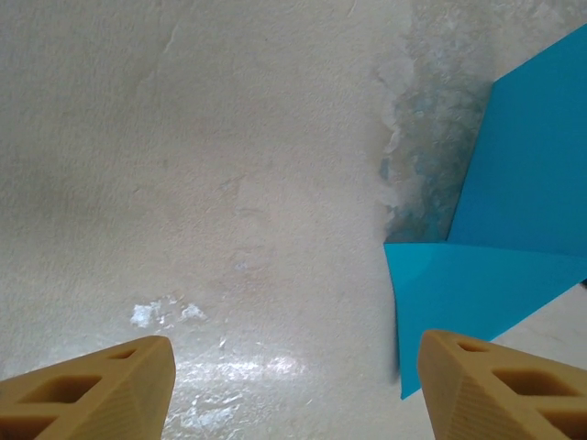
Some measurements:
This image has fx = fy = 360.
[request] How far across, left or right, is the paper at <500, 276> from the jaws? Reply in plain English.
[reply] In the left-right direction, the paper at <500, 276> is displaced from the claw by 0.091 m right.
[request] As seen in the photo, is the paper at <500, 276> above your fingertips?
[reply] Yes.
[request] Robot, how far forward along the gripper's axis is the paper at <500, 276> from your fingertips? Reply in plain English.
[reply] In the pointing direction, the distance still to close between the jaws and the paper at <500, 276> is 0.060 m.
